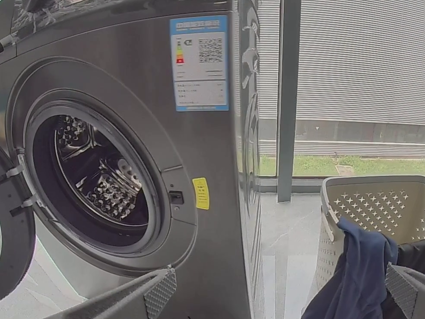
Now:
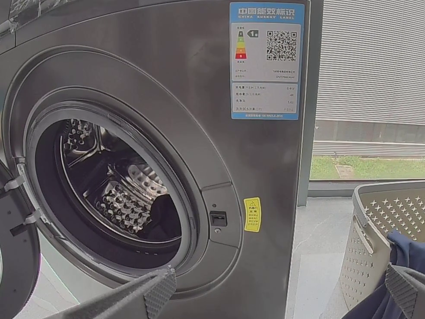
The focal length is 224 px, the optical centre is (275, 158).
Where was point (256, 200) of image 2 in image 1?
[202, 180]
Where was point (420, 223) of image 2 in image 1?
[397, 217]
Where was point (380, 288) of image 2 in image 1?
[335, 275]
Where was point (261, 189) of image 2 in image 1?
[208, 171]
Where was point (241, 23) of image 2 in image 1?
[179, 35]
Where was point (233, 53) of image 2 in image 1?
[174, 59]
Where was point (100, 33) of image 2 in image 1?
[80, 47]
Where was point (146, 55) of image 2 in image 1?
[113, 64]
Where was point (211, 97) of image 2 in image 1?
[161, 95]
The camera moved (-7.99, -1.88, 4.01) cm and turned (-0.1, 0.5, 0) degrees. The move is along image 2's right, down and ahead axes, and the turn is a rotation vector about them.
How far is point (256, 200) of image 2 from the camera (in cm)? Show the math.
Same point in image 1: (202, 180)
Lens distortion: small
Without the rotation = (202, 180) rotated by (0.1, -0.5, 0) degrees = (200, 180)
Parallax in x = 200 - 256 = -56 px
Pixels from centre = 200 - 275 = -75 px
Depth = (focal length * move right - pixels from centre * move ahead) / parallax = (224 * (-7.99) - (-75) * 4.01) / (-56) = (-1789.76 - (-300.75)) / (-56) = -1489.01 / (-56) = 26.6 cm
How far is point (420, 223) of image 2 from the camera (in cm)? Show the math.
Same point in image 1: (397, 217)
Lens distortion: too large to triangulate
Estimated depth: about 65.6 cm
